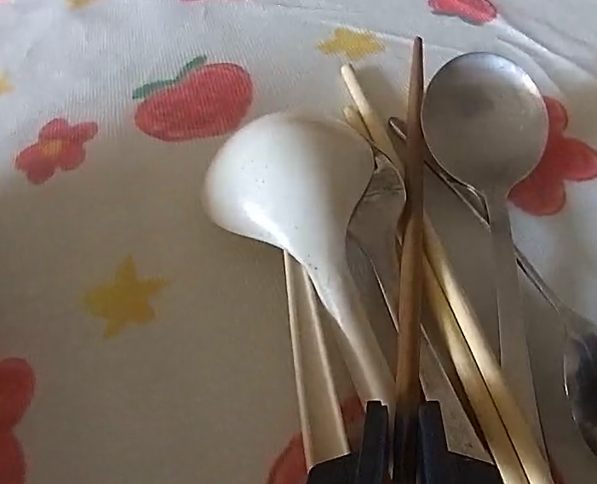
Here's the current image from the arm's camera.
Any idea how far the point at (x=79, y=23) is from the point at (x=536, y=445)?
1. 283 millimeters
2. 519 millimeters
1. 283 millimeters
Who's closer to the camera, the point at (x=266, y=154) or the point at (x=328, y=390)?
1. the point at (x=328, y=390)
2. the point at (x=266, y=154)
1. the point at (x=328, y=390)
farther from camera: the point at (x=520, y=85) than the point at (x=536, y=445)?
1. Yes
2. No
1. Yes
